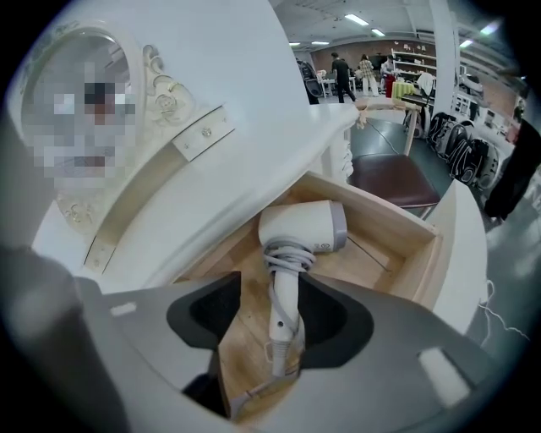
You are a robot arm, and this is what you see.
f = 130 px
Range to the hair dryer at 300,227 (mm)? Roughly 160 mm
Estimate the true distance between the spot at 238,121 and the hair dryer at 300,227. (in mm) Roughly 505 mm
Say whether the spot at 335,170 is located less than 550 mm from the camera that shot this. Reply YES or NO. YES
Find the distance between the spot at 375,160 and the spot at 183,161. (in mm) Roughly 874 mm
